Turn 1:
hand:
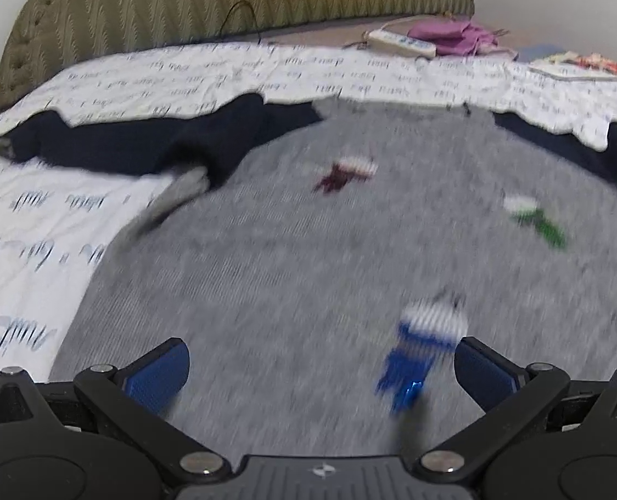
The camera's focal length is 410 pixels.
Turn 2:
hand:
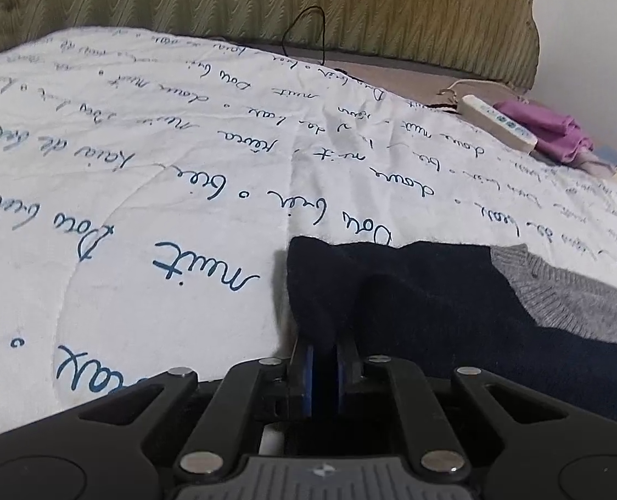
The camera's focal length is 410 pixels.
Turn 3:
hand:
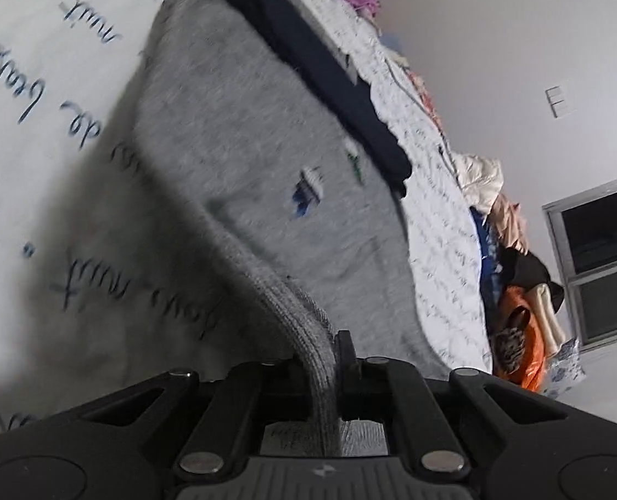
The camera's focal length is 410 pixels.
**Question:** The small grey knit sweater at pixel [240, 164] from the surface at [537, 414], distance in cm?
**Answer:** 22.2 cm

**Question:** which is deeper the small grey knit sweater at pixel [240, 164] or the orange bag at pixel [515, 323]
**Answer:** The orange bag

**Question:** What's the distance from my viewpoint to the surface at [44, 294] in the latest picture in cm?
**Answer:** 12.7 cm

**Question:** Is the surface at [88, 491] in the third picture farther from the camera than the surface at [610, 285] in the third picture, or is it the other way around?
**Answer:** The surface at [610, 285] in the third picture

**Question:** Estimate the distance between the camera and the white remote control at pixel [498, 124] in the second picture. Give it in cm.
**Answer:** 66.0 cm

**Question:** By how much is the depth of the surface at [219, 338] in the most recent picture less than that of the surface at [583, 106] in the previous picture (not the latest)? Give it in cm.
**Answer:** 131.5 cm

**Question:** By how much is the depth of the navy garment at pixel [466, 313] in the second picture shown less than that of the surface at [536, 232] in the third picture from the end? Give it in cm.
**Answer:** 8.2 cm

